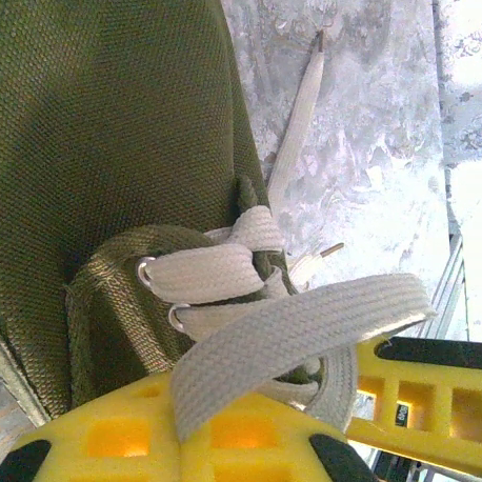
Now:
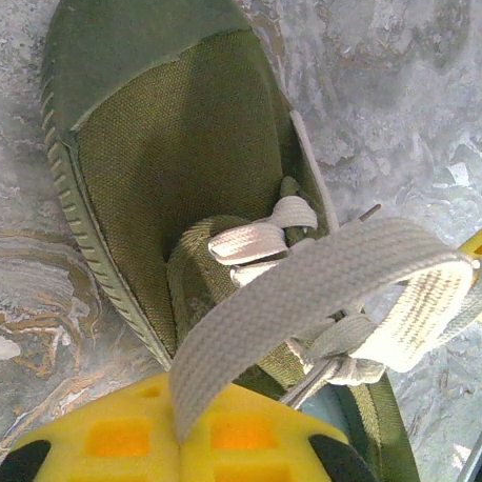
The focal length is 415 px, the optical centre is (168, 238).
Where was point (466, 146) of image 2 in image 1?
[382, 149]
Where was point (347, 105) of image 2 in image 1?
[279, 91]
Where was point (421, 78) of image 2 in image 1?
[349, 71]
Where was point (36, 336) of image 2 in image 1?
out of view
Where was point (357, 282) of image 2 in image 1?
moved
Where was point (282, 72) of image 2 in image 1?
hidden
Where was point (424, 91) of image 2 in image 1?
[351, 86]
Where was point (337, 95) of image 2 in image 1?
[269, 77]
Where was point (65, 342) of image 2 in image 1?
out of view
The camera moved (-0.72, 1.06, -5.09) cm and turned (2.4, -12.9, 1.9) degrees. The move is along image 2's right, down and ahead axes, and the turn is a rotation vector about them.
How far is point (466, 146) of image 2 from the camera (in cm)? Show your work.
Same point in image 1: (382, 149)
Lens distortion: too large to triangulate
Depth ≈ 33.4 cm
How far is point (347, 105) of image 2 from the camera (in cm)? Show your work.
Same point in image 1: (279, 91)
Lens distortion: small
Without the rotation = (279, 91) rotated by (-2.4, 12.9, -1.9) degrees = (380, 93)
Disparity in x = 380 - 347 = 33 px
Pixels from centre = 380 - 168 = 212 px
Depth = (focal length × move right - pixels from centre × move ahead) / disparity = (415 × (-0.72) - 212 × (-5.09)) / 33 = (-298.8 - (-1079.08)) / 33 = 780.28 / 33 = 23.6 cm
